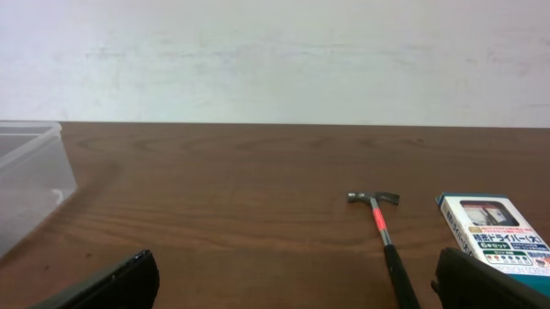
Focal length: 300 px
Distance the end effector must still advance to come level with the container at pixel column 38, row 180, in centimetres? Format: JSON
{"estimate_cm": 23.5}
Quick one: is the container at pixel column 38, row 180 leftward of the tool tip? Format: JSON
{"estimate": true}
